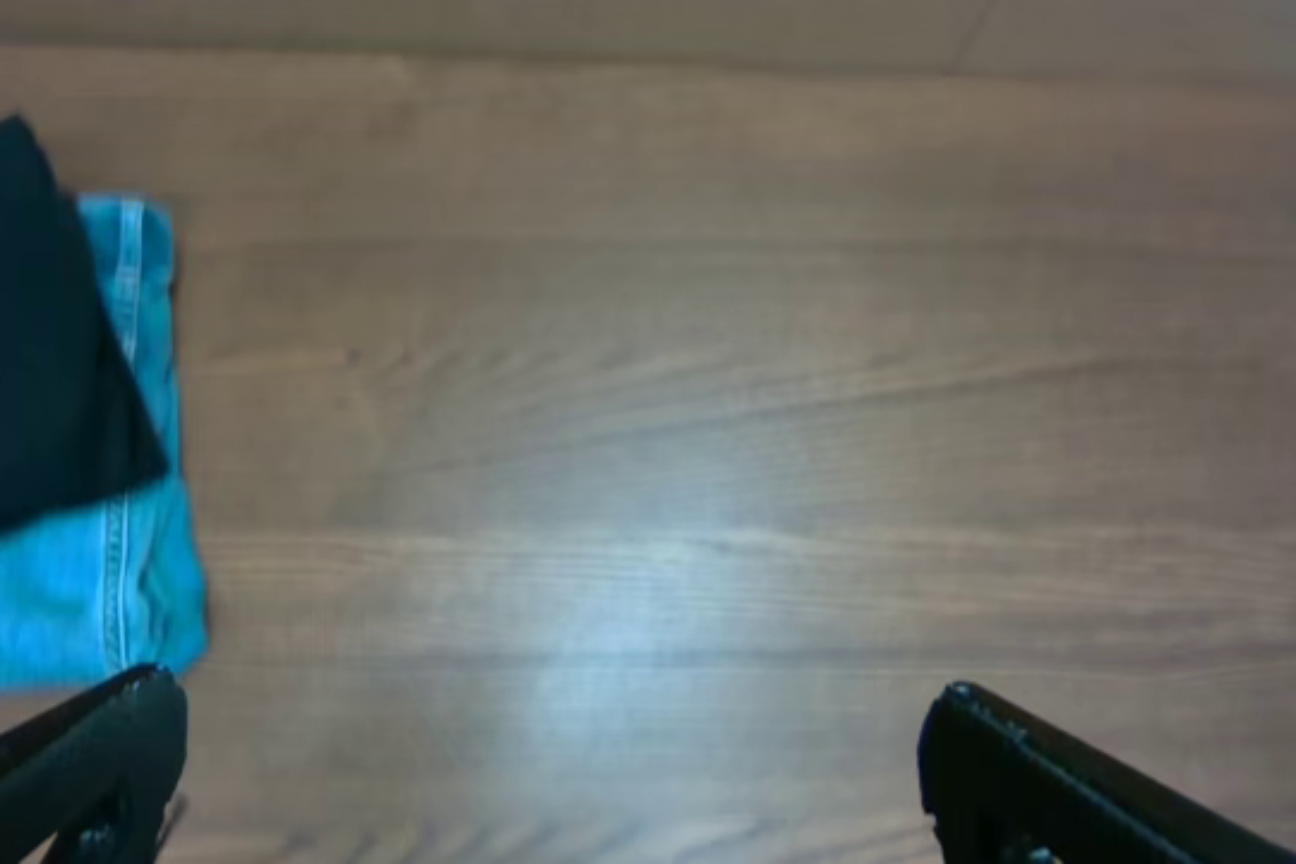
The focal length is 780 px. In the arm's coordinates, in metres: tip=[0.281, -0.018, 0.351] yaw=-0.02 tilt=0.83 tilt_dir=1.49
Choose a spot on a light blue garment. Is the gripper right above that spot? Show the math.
Light blue garment: pixel (63, 603)
Going straight down, the gripper lands at: (504, 734)
Offset right in the picture: about -0.235 m
Offset up in the picture: about 0.059 m
Picture right, in the arm's axes = (cos(yaw), sin(yaw)) = (cos(-0.02), sin(-0.02)) = (1.000, -0.020)
Picture up, in the arm's axes = (-sin(yaw), cos(yaw)) = (0.020, 1.000)
Move = offset right * picture right + offset up * picture up = -0.235 * (1.000, -0.020) + 0.059 * (0.020, 1.000) = (-0.234, 0.064) m
Goal = tip + move = (0.281, -0.018) + (-0.234, 0.064) = (0.047, 0.046) m
Distance to move = sqrt((-0.234)^2 + 0.064^2) = 0.243 m
Lined up (within 0.02 m)? 0.243 >= 0.02, so no
